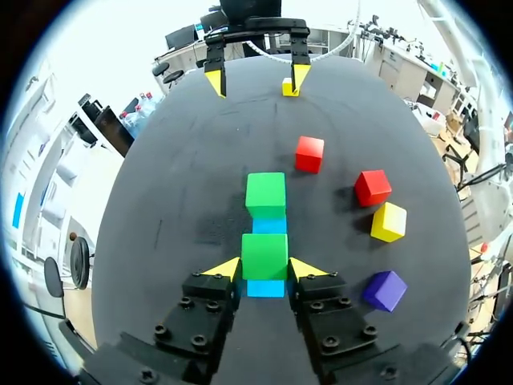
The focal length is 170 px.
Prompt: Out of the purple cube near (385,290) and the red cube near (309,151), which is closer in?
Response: the purple cube

